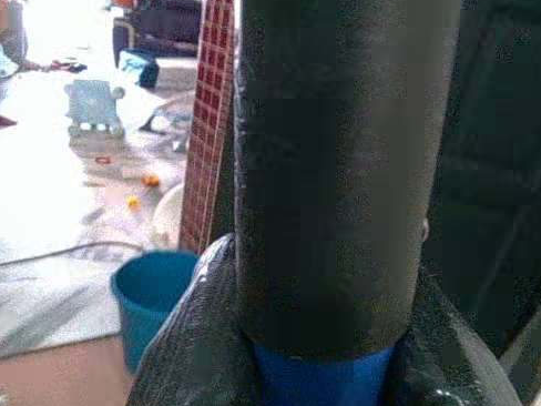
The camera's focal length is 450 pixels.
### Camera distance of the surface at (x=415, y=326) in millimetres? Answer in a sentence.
The depth at the surface at (x=415, y=326) is 66 mm.

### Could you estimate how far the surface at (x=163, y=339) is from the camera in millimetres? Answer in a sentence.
The picture puts the surface at (x=163, y=339) at a depth of 65 mm.

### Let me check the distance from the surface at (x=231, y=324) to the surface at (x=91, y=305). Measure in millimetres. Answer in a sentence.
Measured in 3D, the distance from the surface at (x=231, y=324) to the surface at (x=91, y=305) is 1253 mm.

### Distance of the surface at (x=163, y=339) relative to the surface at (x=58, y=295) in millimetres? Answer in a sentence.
The estimated distance from the surface at (x=163, y=339) to the surface at (x=58, y=295) is 1288 mm.

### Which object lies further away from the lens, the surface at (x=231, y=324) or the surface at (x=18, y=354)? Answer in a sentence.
Given the surface at (x=231, y=324) and the surface at (x=18, y=354), the farther one from the lens is the surface at (x=18, y=354).

